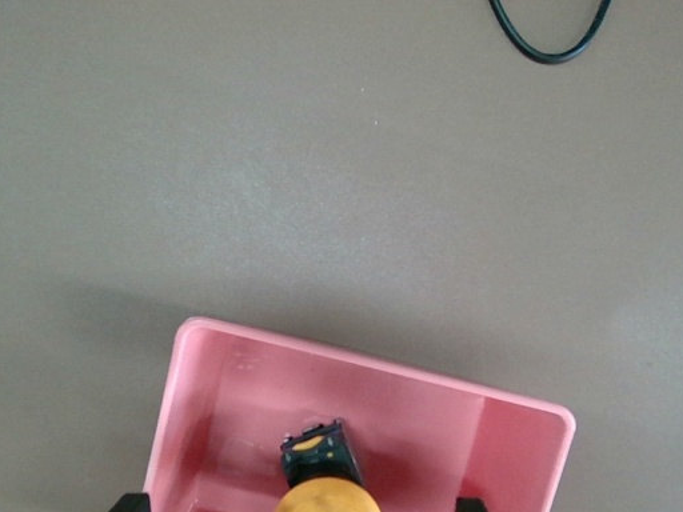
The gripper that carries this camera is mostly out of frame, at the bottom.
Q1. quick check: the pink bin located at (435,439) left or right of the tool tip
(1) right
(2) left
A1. 1

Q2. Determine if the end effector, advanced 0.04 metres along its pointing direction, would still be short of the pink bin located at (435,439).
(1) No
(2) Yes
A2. 2

